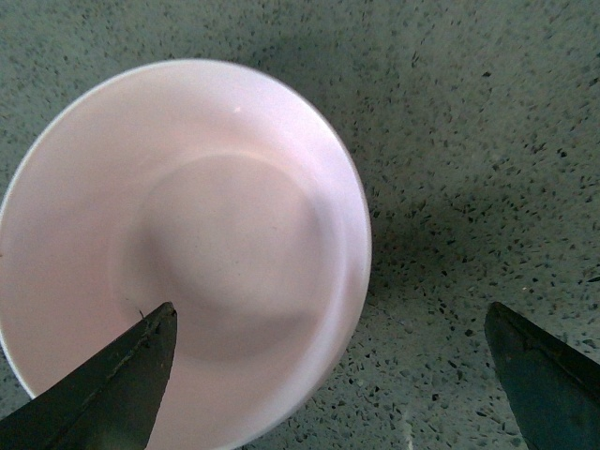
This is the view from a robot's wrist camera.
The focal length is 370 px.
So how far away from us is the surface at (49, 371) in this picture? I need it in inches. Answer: 4.3 in.
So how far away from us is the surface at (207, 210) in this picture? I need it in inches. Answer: 5.7 in.
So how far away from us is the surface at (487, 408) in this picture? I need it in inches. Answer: 4.7 in.
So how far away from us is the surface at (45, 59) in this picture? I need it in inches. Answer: 6.7 in.
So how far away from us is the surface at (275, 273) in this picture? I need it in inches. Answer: 5.4 in.
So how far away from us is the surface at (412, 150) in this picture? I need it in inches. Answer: 5.5 in.
